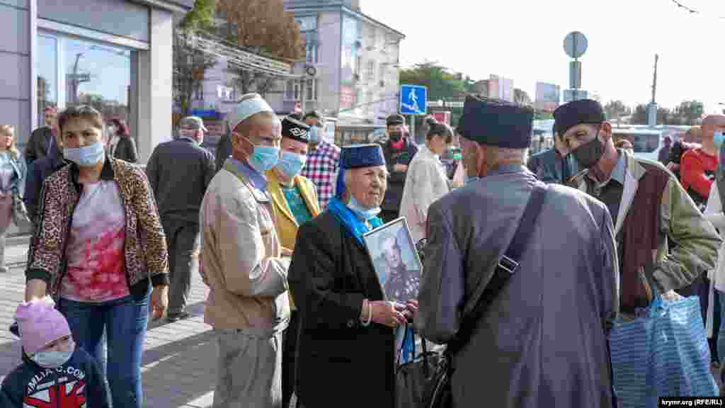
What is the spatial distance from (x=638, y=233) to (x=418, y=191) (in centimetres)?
417

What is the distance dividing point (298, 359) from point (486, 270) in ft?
4.27

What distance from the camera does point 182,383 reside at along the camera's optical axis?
5.41 metres

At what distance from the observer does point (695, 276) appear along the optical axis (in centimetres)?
330

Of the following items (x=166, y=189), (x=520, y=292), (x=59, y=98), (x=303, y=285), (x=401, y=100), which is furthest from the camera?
(x=401, y=100)

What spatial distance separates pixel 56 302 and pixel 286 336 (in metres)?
1.36

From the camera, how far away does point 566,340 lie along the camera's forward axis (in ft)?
7.84

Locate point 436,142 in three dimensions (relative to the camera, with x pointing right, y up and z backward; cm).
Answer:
(78, 64, -753)

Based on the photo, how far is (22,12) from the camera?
1102 cm

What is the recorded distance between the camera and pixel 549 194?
8.09 ft

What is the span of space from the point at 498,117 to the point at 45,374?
97.1 inches

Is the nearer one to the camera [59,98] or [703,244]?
[703,244]

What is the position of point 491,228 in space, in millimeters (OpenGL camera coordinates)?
(437, -83, -2420)

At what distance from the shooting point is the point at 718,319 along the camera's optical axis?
6672mm

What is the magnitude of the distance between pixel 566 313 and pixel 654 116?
37.6 metres

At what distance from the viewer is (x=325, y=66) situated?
210 feet

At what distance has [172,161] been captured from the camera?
295 inches

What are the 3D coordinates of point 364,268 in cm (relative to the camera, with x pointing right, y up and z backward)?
(1, -29, -328)

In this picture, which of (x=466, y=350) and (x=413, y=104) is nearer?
(x=466, y=350)

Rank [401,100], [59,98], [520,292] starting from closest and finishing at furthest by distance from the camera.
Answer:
[520,292] → [59,98] → [401,100]

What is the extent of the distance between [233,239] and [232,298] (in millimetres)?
343

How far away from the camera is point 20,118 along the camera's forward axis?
11.2 m

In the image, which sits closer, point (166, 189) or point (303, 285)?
point (303, 285)
